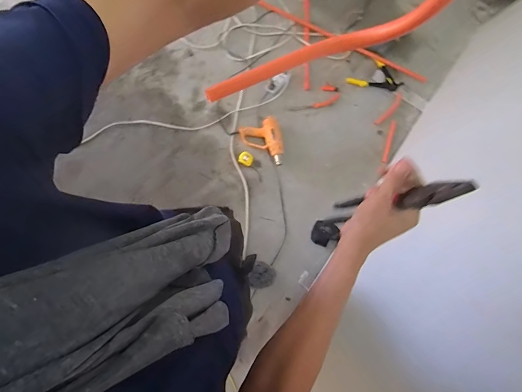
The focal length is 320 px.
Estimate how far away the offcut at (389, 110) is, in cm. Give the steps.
Opposite edges: (401, 94), (376, 125)
Physical span ≈ 20.0 cm
Span in the image = √((401 − 376)² + (125 − 94)²) = 40 px
Distance from the camera = focal length × physical span ÷ span in the image = 320 × 20.0 ÷ 40 = 160.0 cm
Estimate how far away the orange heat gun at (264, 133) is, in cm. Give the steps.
Opposite edges: (262, 120), (280, 164)
Physical span ≈ 23.1 cm
Span in the image = √((280 − 262)² + (164 − 120)²) = 48 px
Distance from the camera = focal length × physical span ÷ span in the image = 320 × 23.1 ÷ 48 = 154.0 cm
